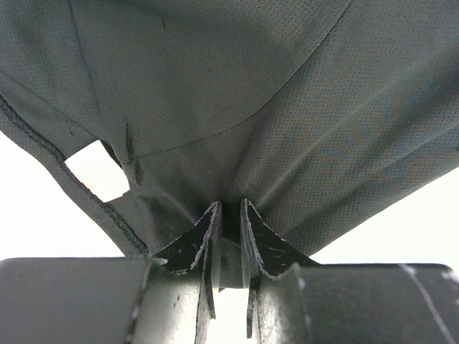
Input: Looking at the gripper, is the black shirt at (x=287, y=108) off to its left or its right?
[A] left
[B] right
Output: B
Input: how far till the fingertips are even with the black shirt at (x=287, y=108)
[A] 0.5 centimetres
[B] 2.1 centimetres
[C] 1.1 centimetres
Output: B
